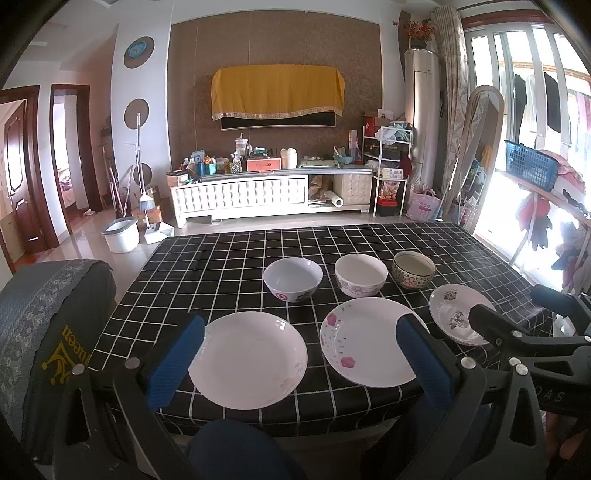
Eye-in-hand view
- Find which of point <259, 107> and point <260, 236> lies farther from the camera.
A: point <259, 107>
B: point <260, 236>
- A
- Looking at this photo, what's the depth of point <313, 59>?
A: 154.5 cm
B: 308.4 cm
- A
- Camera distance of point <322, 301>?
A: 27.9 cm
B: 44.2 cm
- B
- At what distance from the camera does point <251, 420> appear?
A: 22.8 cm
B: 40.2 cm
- A
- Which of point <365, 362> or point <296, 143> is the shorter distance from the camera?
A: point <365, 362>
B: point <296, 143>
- A
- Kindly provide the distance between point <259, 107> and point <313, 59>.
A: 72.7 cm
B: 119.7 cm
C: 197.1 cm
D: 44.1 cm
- A
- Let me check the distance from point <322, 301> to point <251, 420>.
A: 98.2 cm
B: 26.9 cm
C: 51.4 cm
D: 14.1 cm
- B
